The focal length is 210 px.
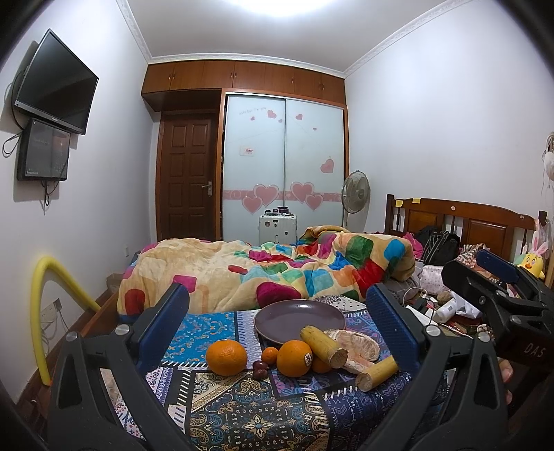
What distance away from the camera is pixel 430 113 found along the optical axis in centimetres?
117.2

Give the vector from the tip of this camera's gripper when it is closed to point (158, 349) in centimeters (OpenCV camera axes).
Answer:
(-5.2, 2.1, -6.0)

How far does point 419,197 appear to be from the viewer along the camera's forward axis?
1426 millimetres

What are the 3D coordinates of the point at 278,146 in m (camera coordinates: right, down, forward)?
(0.013, -0.860, 2.285)

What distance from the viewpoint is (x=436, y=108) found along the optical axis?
1.10 meters

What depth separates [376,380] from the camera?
215 millimetres

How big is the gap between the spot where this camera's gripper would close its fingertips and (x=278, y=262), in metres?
0.88

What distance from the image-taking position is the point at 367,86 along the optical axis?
1.88 metres

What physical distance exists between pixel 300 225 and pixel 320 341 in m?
2.16

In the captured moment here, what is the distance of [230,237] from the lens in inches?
90.10

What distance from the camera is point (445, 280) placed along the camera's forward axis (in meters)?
0.11

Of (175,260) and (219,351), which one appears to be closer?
(219,351)

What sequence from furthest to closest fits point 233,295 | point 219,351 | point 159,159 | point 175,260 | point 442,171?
point 159,159, point 442,171, point 175,260, point 233,295, point 219,351

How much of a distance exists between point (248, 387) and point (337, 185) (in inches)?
97.00

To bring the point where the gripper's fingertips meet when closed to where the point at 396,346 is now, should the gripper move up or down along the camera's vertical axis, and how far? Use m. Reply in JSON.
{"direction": "down", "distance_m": 0.020}

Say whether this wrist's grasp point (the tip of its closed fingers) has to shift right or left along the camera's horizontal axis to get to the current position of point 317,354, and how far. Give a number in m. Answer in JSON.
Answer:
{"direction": "right", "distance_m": 0.059}

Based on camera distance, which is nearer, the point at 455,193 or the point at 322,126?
the point at 455,193

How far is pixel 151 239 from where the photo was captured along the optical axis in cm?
261.5

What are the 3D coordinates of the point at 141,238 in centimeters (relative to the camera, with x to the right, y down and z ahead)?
(-170.1, 18.3, 226.4)

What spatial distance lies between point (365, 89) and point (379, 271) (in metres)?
2.17

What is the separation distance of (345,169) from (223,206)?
4.978ft

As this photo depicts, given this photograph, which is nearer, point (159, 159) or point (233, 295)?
point (233, 295)

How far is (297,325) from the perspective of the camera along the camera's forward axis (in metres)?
0.42

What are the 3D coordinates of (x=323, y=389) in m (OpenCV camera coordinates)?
(0.067, 0.242, 0.236)

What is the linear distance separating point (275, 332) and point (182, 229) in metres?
2.65

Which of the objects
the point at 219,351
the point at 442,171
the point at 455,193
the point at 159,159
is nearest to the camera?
the point at 219,351

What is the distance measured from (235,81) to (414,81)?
1875 mm
